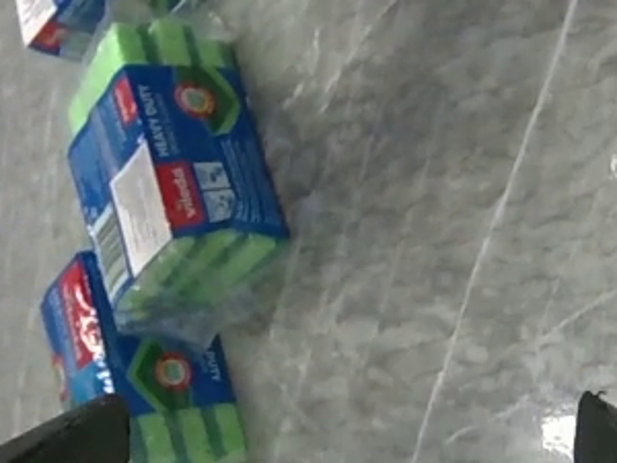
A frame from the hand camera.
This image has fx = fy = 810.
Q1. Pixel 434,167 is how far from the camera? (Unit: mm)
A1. Close to 307 mm.

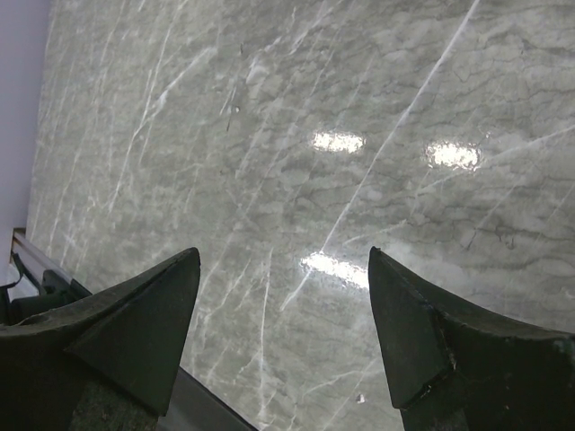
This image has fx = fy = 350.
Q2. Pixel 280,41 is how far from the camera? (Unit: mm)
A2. Close to 282 mm.

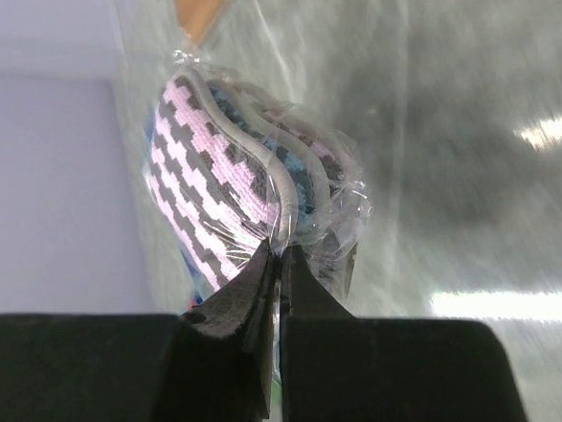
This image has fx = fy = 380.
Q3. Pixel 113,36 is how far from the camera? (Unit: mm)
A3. Close to 693 mm.

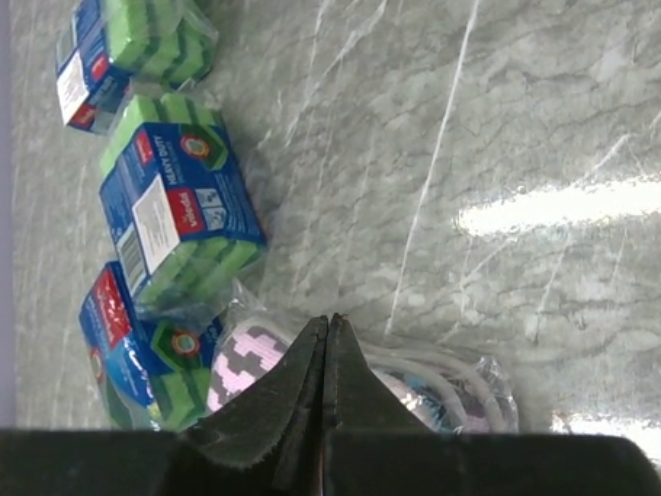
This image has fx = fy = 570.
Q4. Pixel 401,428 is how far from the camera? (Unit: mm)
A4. Close to 77 mm.

